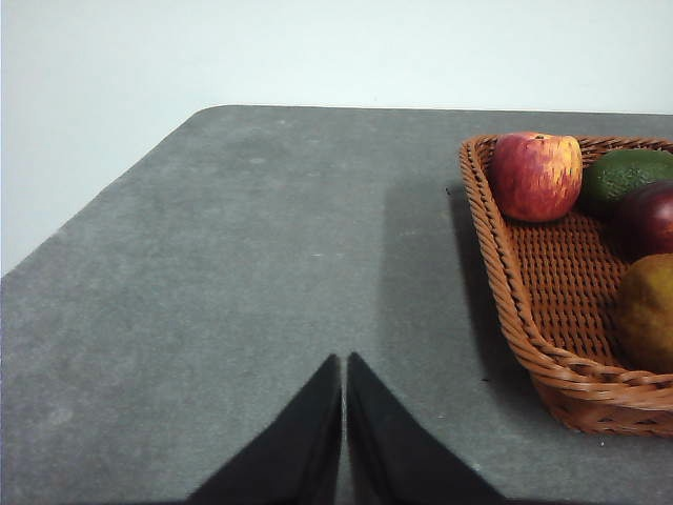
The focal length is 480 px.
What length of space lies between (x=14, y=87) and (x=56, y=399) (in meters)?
0.664

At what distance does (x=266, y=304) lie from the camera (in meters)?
0.323

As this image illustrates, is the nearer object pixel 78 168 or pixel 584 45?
pixel 584 45

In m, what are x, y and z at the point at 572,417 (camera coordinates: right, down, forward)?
(0.110, 0.079, 0.231)

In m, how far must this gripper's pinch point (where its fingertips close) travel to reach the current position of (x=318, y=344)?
0.172

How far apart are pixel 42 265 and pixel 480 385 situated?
0.323 metres

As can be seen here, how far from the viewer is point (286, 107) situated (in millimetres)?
710

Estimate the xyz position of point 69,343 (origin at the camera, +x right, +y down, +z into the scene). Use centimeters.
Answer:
(-16.7, 5.5, 29.2)

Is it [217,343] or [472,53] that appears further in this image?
[472,53]

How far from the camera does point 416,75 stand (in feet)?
2.225

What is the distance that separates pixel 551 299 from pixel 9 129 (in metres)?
0.828

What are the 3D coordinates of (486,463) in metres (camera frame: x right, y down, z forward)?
(0.067, 0.099, 0.227)

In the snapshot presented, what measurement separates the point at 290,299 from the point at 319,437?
0.246 meters

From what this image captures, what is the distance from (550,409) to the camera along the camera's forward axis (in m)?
0.244

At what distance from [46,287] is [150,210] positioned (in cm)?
12.0

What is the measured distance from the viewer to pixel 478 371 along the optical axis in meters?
0.274

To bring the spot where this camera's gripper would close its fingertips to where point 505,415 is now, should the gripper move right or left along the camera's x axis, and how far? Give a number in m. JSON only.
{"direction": "right", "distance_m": 0.083}

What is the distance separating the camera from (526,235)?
37.7 cm

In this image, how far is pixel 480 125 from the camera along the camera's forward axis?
0.636m

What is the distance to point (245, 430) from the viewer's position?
0.241m

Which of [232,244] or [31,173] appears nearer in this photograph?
[232,244]

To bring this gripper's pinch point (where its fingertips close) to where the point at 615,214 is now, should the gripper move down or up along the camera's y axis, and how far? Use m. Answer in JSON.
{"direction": "up", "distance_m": 0.059}

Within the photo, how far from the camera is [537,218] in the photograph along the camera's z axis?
0.373 meters

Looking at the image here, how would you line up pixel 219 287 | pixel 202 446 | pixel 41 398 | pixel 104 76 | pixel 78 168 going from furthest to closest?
pixel 78 168, pixel 104 76, pixel 219 287, pixel 41 398, pixel 202 446

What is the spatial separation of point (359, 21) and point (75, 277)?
0.494 meters

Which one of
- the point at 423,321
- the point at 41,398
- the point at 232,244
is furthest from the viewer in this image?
the point at 232,244

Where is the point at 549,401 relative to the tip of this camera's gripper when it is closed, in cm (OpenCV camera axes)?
(10.1, 4.4, 11.6)
